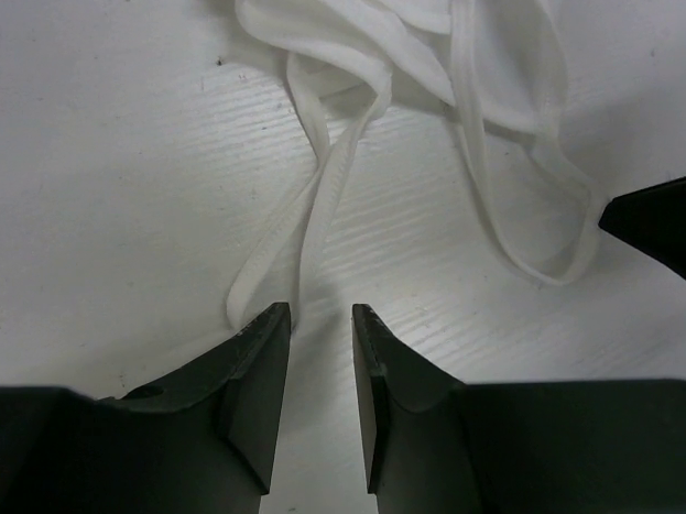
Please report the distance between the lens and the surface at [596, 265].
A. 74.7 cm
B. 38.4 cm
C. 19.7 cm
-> C
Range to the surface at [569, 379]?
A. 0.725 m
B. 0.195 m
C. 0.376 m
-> B
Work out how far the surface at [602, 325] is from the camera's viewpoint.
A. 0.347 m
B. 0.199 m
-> B
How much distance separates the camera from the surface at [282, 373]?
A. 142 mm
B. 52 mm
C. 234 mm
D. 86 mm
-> A
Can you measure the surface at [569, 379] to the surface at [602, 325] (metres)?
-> 0.030 m.
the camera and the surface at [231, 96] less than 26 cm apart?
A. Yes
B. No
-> A
